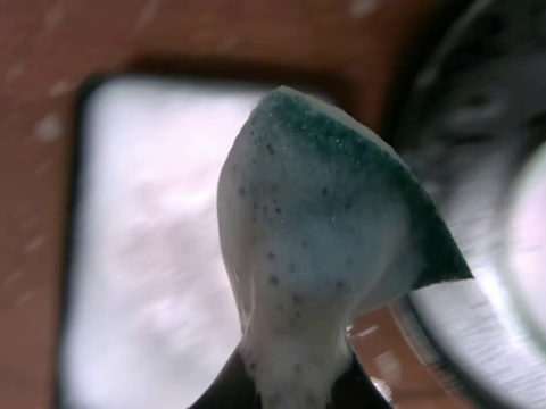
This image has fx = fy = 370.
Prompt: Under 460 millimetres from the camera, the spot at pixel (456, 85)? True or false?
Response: True

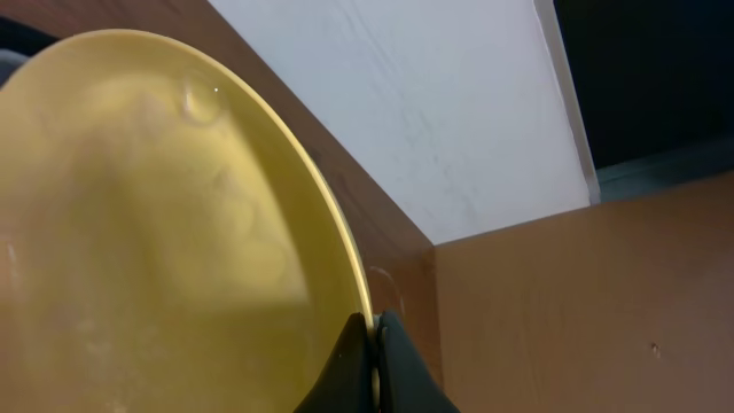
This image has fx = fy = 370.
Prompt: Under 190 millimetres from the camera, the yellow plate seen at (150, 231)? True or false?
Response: True

